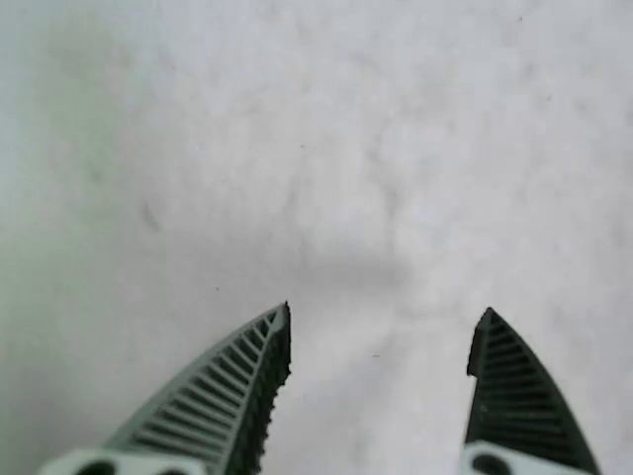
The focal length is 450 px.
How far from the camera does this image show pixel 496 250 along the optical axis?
0.135 m

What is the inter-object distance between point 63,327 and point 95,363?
0.017 metres

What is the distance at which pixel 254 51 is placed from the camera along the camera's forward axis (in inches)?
5.37

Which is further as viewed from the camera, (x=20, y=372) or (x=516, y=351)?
(x=20, y=372)

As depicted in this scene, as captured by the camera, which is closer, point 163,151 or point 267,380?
point 267,380

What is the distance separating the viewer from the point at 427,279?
0.138 metres

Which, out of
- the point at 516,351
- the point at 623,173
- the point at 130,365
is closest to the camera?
the point at 516,351

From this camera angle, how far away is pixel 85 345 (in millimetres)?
155

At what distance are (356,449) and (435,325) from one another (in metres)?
0.048

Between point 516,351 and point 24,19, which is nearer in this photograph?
point 516,351

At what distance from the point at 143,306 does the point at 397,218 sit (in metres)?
0.088

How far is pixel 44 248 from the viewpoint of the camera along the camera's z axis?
0.154m

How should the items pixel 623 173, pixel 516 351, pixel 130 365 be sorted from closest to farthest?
pixel 516 351 → pixel 623 173 → pixel 130 365

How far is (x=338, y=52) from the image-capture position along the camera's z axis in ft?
0.439

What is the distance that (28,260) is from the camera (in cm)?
15.5

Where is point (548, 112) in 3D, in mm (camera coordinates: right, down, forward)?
(70, -34, 130)

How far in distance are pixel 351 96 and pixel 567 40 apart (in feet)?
0.203

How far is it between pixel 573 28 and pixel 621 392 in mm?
109

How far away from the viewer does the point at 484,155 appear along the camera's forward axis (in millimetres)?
133

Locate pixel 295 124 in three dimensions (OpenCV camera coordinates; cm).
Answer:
(-0.3, -3.3, 13.7)

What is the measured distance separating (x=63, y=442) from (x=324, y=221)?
12.0 centimetres

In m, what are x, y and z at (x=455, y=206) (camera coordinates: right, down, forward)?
(0.045, -0.008, 0.135)

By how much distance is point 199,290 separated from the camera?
147 mm
